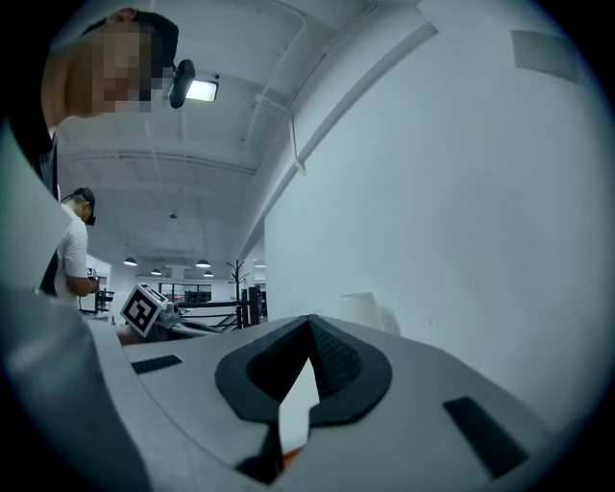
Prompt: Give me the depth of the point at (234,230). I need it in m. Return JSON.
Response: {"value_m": 4.369}

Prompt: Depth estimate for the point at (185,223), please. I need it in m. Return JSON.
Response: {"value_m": 3.564}

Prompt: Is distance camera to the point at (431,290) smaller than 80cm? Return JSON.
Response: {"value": true}

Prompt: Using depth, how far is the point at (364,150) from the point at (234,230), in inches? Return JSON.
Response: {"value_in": 181.3}

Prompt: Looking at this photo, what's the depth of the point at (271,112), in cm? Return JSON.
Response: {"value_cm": 154.5}

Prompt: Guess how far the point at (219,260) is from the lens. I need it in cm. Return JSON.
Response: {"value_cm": 497.5}

